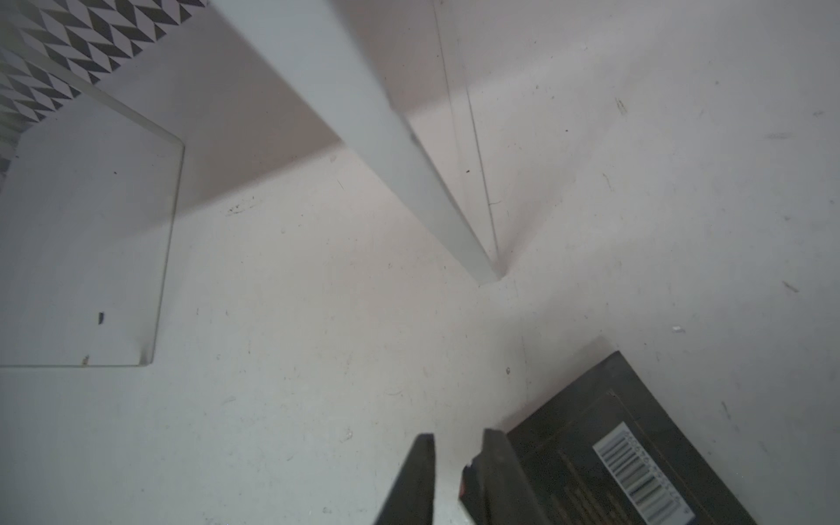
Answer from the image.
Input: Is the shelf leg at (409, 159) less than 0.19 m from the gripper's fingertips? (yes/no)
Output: yes
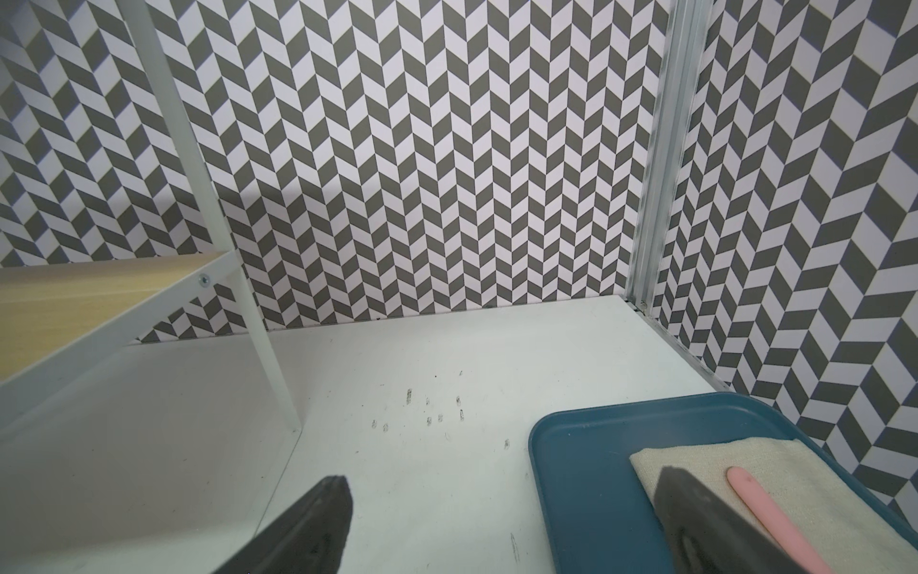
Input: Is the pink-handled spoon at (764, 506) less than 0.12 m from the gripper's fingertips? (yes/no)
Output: no
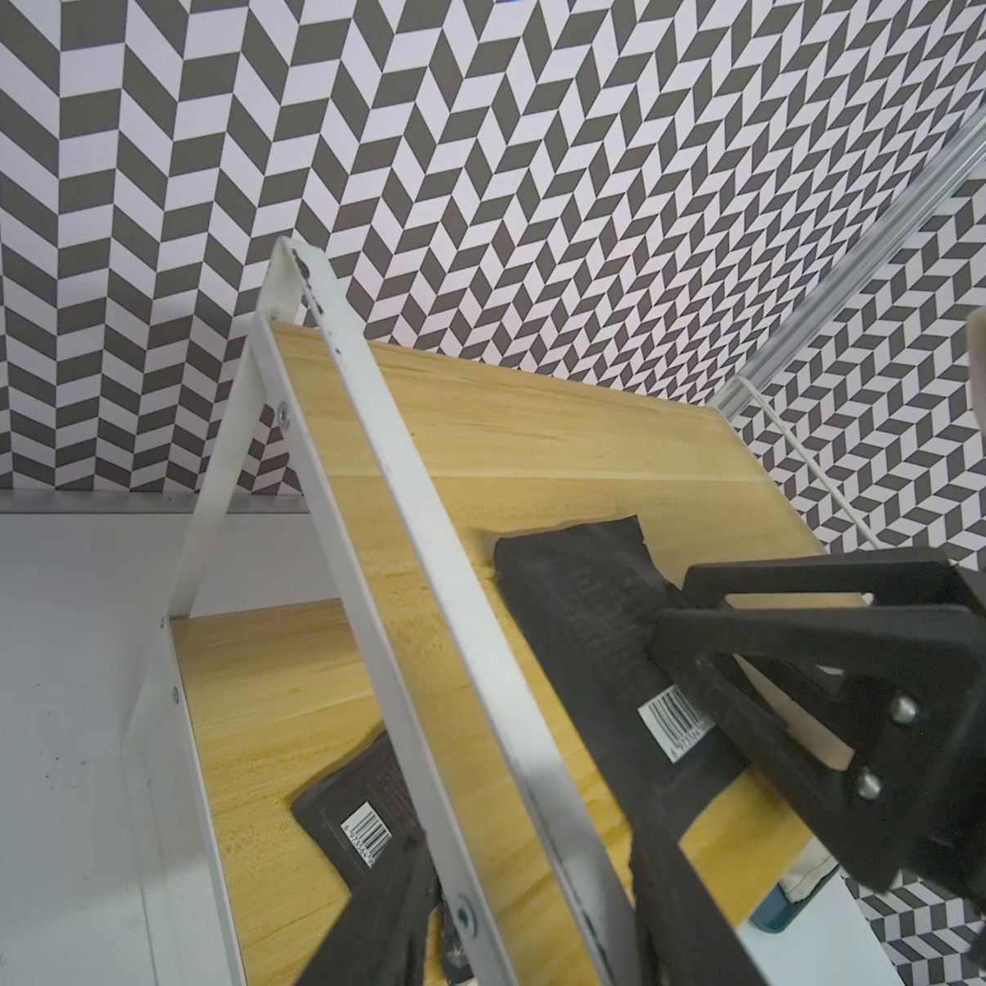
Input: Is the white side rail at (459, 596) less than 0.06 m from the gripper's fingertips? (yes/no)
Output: yes
